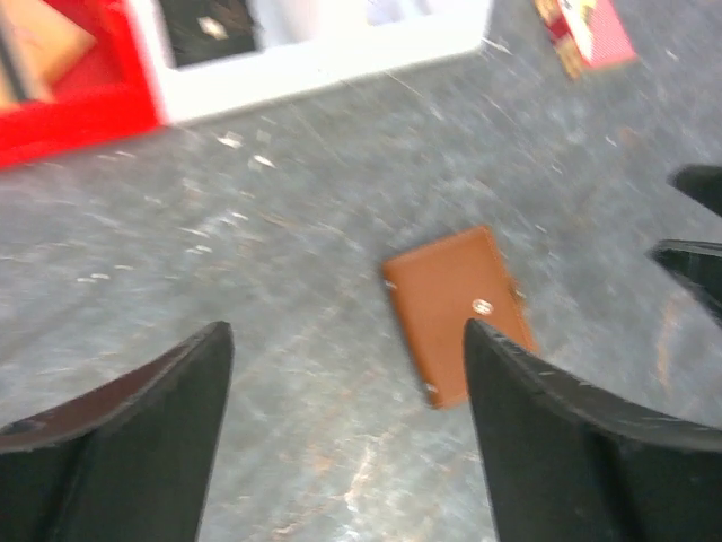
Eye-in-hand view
end effector to the leather seen at column 449, row 277 axial ... 12.4 cm
the leather seen at column 449, row 277 left-right offset ... Right 6.7 cm
